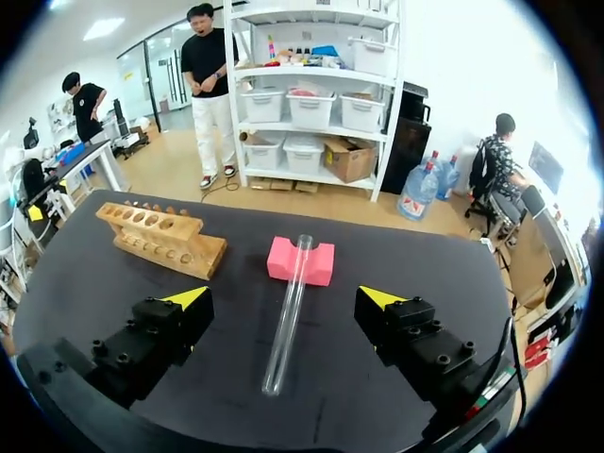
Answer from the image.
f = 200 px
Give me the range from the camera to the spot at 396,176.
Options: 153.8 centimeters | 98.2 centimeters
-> 153.8 centimeters
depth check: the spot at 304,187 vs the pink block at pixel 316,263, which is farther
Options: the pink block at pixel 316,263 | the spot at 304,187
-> the spot at 304,187
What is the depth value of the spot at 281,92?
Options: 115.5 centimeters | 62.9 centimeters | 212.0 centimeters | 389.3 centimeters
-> 115.5 centimeters
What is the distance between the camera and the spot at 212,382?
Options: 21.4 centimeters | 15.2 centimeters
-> 15.2 centimeters
